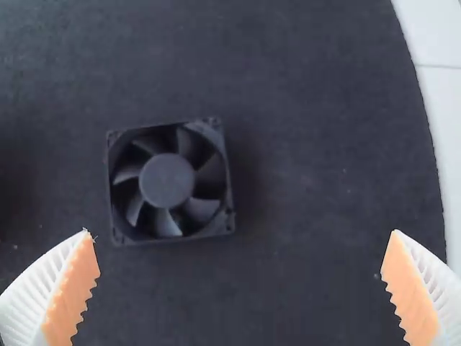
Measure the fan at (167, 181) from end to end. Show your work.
True size ≈ 9.1 cm
Endpoints: (110, 188), (228, 175)
Size in the image = √((228 − 110)² + (188 − 175)²) = 119 px
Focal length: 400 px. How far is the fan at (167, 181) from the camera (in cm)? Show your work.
Depth = focal length × true size / size in the image = 400 × 9.1 / 119 = 30.6 cm
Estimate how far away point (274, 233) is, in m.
0.319
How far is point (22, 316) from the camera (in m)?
0.086
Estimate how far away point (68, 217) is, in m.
0.315
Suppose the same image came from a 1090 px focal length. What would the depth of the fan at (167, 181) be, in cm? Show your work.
Depth = focal length × true size / size in the image = 1090 × 9.1 / 119 = 83.4 cm
